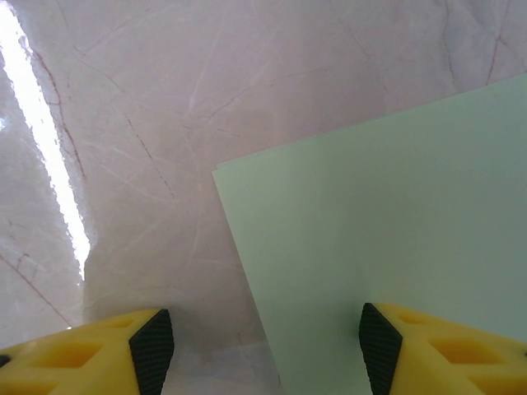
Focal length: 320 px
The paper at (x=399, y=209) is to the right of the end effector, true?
Yes.
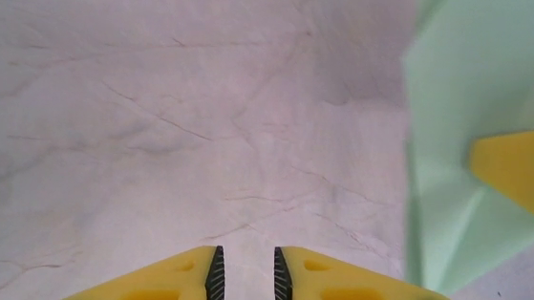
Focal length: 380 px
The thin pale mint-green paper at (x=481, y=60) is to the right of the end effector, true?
Yes.
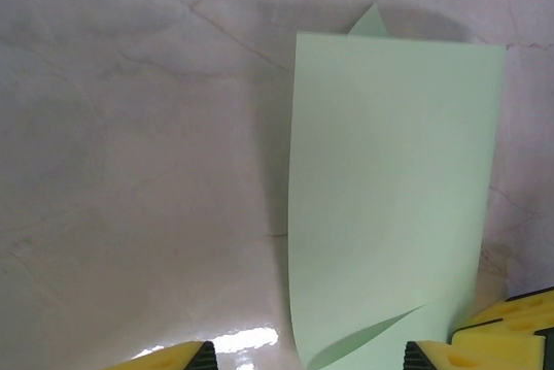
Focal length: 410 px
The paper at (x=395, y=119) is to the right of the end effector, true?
Yes.
